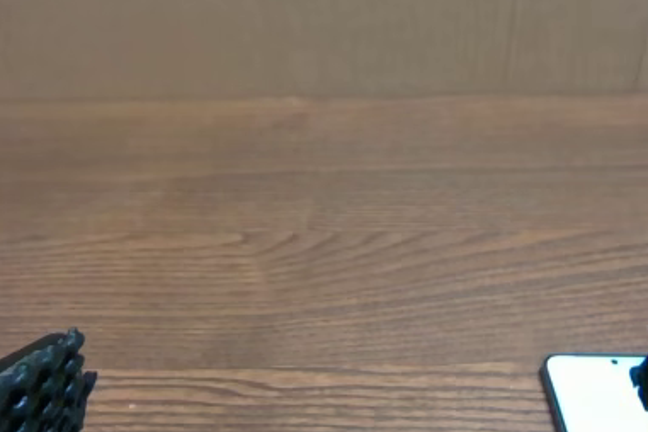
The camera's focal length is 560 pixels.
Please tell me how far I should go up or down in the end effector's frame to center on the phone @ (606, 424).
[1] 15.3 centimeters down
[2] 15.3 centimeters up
1
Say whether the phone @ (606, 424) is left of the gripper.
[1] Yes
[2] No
2
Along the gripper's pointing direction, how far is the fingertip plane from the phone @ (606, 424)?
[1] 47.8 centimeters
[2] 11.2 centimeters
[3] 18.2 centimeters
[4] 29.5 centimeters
2
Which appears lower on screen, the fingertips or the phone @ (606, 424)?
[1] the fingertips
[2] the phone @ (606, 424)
2
